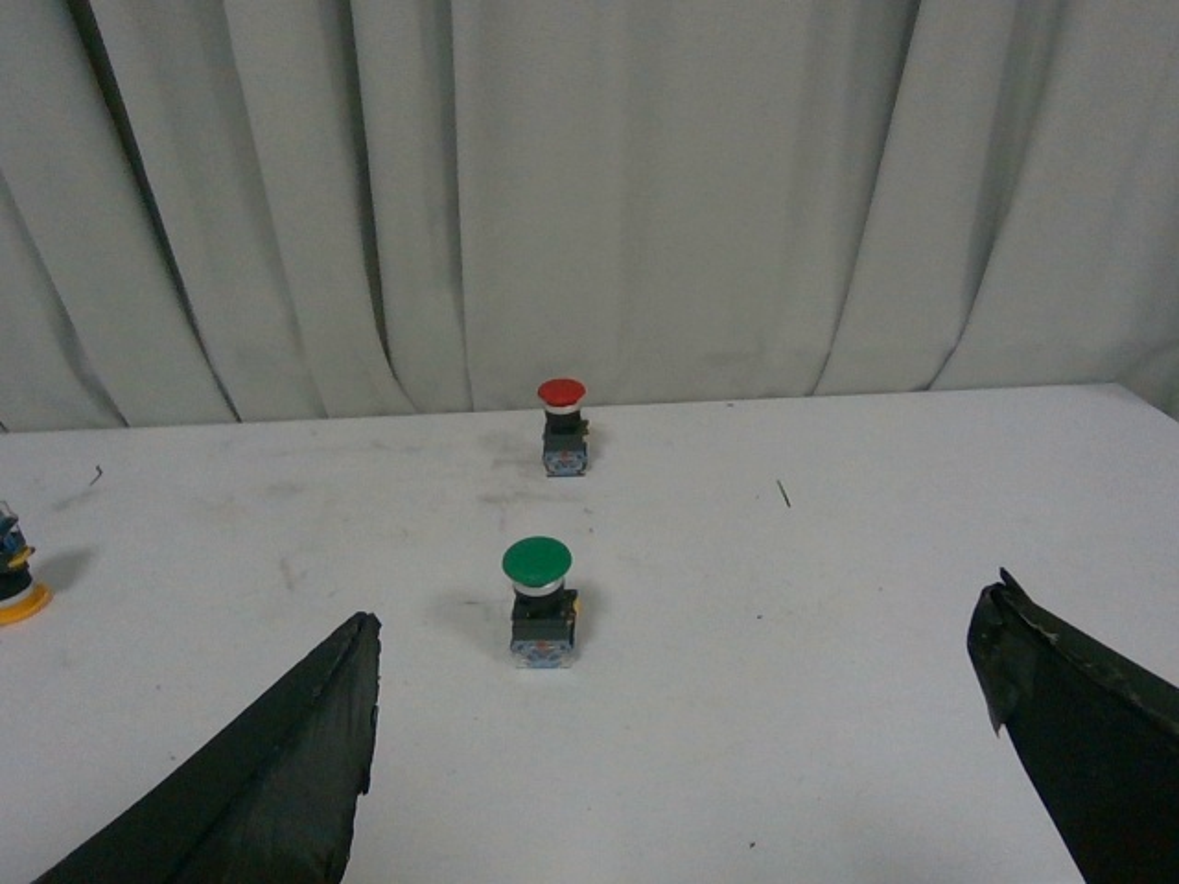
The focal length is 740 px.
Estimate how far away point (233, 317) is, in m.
0.634
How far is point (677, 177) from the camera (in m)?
0.588
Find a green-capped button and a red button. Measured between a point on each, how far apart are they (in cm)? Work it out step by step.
Green-capped button: at (538, 560), depth: about 40.2 cm
Red button: at (562, 391), depth: about 58.6 cm
Difference across the image: about 10.8 cm
Depth difference = 58.6 - 40.2 = 18.4 cm
Total distance = sqrt(difference across the image^2 + depth difference^2) = sqrt(10.8^2 + 18.4^2) = 21.3 cm
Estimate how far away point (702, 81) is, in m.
0.550
